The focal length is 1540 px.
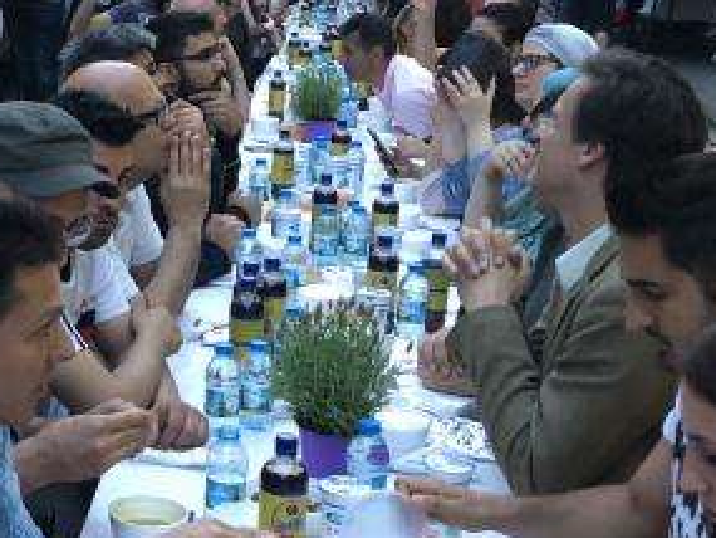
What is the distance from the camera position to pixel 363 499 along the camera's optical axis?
9.56ft

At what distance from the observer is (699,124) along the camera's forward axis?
3476 millimetres

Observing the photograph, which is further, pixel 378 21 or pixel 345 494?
pixel 378 21

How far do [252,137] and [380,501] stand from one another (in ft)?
17.0

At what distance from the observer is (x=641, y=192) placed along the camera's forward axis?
289 cm

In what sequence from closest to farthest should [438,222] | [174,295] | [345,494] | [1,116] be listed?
[345,494] → [1,116] → [174,295] → [438,222]

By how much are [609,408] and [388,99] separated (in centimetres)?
511

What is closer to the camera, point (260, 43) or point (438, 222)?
point (438, 222)

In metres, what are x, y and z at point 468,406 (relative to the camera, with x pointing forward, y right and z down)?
(3.91, 0.27, 0.34)

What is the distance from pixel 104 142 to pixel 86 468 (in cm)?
144

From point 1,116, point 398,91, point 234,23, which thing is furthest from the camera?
point 234,23

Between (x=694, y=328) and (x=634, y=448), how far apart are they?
397 mm

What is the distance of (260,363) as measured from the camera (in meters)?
3.80

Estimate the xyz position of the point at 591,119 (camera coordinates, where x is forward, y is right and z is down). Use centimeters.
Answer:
(351, 52, -33)

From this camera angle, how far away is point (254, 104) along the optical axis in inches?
361

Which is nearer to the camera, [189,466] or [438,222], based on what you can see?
[189,466]

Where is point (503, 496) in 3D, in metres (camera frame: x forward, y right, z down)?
(3.04, 0.28, 0.44)

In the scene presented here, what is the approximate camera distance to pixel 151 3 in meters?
10.1

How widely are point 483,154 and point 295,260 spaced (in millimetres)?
915

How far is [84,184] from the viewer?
3.53 m

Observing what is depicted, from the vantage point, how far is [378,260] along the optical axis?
4.74 metres

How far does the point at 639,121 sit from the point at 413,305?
55.1 inches

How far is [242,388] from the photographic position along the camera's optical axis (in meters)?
3.66
